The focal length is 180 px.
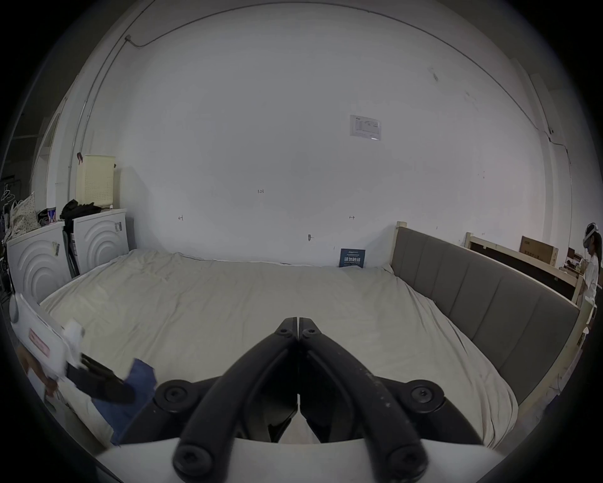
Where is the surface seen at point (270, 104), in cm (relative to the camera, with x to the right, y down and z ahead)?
(-21.8, -94.9, 98.4)

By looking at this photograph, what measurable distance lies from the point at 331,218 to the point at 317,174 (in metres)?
0.30

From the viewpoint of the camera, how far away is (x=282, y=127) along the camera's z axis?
1028mm

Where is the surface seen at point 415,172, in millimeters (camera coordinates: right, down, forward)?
(841, -516, 1081)

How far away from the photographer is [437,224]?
116.4cm

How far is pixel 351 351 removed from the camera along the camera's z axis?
0.45 metres

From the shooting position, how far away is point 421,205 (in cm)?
113.6

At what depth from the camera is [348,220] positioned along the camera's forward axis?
1.17 m

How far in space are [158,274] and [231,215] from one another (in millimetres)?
620

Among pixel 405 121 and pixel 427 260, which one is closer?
pixel 427 260

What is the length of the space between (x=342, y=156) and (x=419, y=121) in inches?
29.84

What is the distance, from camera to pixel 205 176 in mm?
1101

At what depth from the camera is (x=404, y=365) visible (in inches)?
14.80

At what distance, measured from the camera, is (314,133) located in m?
1.04

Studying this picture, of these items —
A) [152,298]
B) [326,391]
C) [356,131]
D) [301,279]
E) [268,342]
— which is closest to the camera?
[326,391]

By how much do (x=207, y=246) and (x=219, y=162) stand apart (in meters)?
0.62

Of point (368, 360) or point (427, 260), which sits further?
point (427, 260)

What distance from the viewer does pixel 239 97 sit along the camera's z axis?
962 mm

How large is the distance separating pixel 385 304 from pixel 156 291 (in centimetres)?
102.2

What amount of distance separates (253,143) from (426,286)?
131.5cm

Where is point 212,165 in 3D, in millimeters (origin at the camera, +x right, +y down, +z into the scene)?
(-632, -539, 1084)

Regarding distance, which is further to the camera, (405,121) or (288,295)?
(405,121)

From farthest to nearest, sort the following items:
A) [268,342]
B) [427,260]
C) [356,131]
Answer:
[356,131] → [427,260] → [268,342]
